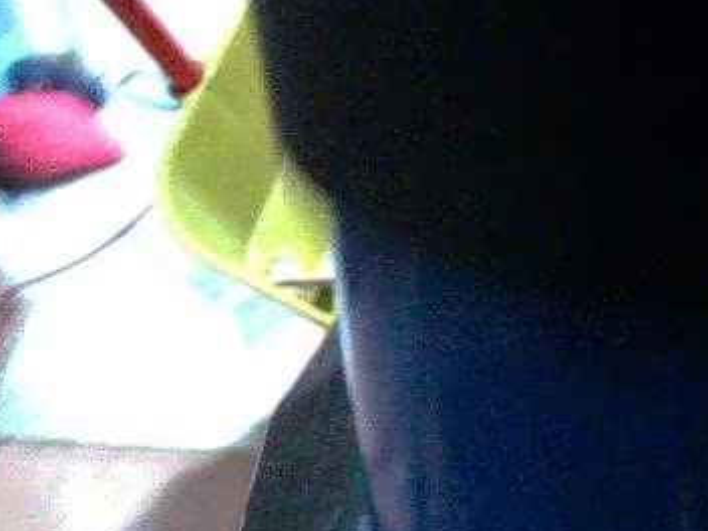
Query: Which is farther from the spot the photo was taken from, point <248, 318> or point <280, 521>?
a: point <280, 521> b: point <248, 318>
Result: b: point <248, 318>
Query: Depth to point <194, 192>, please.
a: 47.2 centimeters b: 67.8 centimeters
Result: a: 47.2 centimeters
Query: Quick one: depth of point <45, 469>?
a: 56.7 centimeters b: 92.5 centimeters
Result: b: 92.5 centimeters
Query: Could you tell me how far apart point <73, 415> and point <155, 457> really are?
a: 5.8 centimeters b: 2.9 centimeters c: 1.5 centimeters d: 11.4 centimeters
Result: d: 11.4 centimeters
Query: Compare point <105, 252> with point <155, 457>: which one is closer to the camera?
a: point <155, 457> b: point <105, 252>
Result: a: point <155, 457>
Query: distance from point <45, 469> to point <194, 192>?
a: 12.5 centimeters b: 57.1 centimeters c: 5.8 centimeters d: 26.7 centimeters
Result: b: 57.1 centimeters
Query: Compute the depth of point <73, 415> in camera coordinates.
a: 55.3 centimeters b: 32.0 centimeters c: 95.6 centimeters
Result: c: 95.6 centimeters
